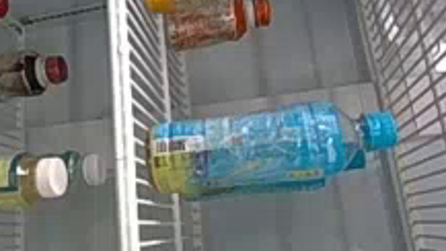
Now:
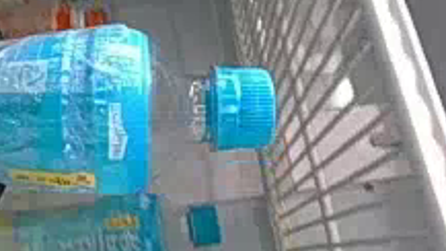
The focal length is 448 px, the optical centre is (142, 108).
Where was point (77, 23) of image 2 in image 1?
[247, 10]
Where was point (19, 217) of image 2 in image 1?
hidden
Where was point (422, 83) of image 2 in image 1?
out of view
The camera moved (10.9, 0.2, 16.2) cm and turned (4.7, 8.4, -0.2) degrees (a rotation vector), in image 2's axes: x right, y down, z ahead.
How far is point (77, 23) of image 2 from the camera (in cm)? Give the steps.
Match in image 1: (247, 10)
Lens distortion: small
Corrected for the turn = (247, 10) rotated by (-4.7, -8.4, 0.2) degrees = (179, 50)
Shift in x = 179 − 77 = 102 px
Pixels from centre = 179 − 142 = 37 px
Depth = (focal length × move right − pixels from centre × move ahead) / shift = (448 × 10.9 − 37 × 16.2) / 102 = (4883.2 − 599.4) / 102 = 4283.8 / 102 = 42.0 cm
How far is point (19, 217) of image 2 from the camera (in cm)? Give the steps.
Match in image 1: hidden, so can't triangulate
Depth ≈ 34.9 cm
